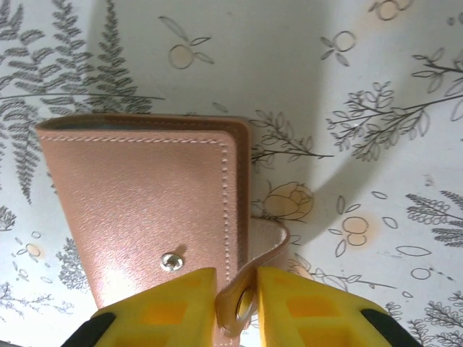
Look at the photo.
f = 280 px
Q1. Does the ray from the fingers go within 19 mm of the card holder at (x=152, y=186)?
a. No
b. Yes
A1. a.

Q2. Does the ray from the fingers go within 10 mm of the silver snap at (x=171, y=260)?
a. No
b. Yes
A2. a.

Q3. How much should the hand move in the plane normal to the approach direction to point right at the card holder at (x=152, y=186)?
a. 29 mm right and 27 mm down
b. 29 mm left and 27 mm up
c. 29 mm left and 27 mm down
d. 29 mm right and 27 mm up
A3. b.

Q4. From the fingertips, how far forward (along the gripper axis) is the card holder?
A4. 16 mm

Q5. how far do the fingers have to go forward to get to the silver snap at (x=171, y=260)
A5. 16 mm

